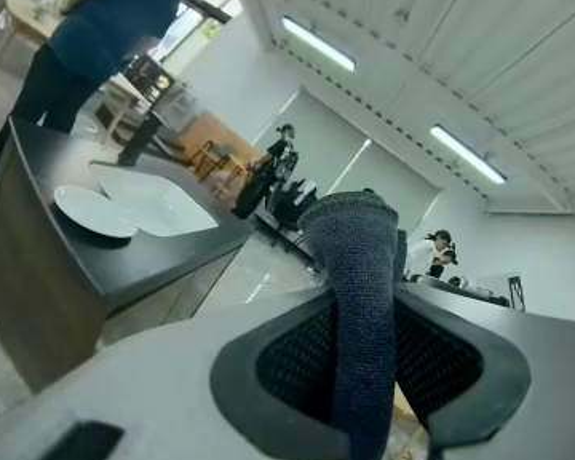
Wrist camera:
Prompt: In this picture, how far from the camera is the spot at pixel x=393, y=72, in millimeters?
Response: The depth is 2519 mm.

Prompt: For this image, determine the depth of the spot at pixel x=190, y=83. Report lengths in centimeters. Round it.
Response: Close to 446 cm.

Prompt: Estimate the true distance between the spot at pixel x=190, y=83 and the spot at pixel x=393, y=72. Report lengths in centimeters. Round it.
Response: I'd say 409 cm.

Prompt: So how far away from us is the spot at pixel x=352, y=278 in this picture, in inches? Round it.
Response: The camera is 4 in from the spot at pixel x=352, y=278.

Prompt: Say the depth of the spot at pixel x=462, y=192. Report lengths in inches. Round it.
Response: Looks like 157 in.

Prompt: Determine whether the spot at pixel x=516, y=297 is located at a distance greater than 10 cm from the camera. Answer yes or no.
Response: Yes

